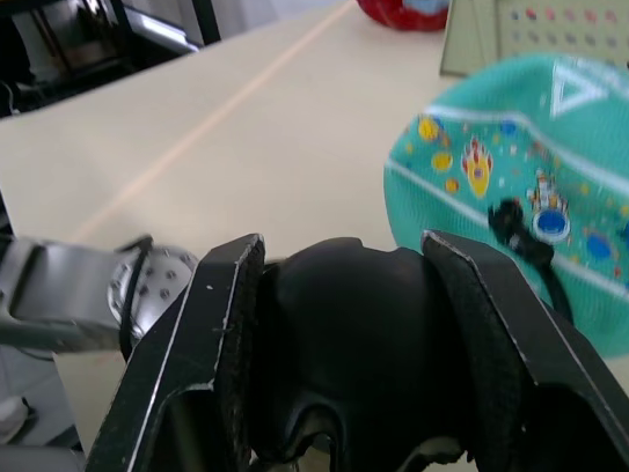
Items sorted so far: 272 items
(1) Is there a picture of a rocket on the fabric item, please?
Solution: Yes, there is a rocket printed on it.
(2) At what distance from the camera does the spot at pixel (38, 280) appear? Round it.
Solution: 24 cm, roughly.
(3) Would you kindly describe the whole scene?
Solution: Black gripper jaws reach in from the bottom of the view, over a pale tabletop. To the right lies a teal fabric item with a colourful space-themed print, and to the left is a grey metallic arm-like part with a round, perforated end. A red object and a pale panel with rows of dots are at the top, and the floor and some dark furniture can be seen past the table's edge.
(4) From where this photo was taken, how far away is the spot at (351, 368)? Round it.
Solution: The camera is 7 cm from the spot at (351, 368).
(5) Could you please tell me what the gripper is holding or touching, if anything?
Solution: A smooth, dark rounded object
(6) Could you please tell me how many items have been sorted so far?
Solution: 272 items
